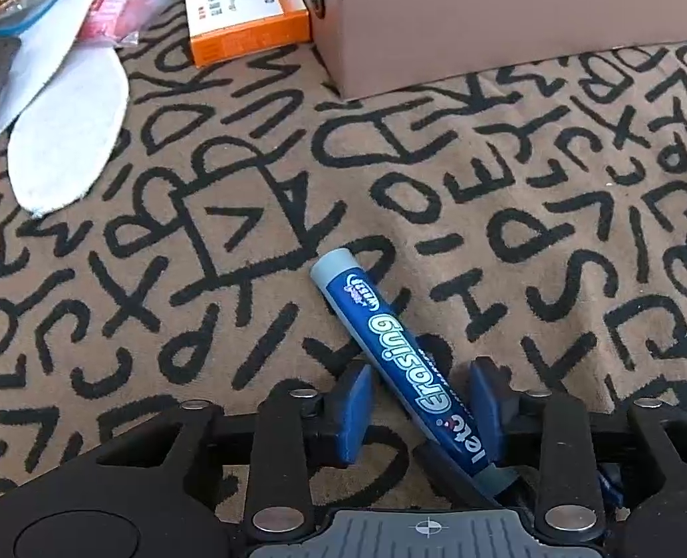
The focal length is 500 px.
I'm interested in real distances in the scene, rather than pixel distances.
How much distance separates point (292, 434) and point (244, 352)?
0.09 meters

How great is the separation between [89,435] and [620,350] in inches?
7.68

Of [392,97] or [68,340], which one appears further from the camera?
[392,97]

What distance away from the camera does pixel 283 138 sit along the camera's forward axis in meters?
0.22

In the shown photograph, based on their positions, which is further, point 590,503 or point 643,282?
point 643,282

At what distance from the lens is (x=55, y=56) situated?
24.0 cm

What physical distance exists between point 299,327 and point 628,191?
16.0 cm

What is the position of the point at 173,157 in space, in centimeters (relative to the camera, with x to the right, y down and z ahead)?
(-8.0, -5.4, 21.5)

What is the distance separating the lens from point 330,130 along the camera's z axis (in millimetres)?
221

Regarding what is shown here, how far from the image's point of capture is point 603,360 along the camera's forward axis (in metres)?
0.16

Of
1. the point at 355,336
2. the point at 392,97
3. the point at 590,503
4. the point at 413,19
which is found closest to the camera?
the point at 590,503

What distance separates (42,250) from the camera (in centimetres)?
19.2

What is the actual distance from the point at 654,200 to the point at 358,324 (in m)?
0.15

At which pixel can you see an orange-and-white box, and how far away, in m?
[242, 0], 0.248 m

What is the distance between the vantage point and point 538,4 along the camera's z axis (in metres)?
0.21

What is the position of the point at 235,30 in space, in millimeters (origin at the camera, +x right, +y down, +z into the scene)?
(-61, -129, 237)

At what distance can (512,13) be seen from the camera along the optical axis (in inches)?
8.22

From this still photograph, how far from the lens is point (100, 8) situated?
0.814ft
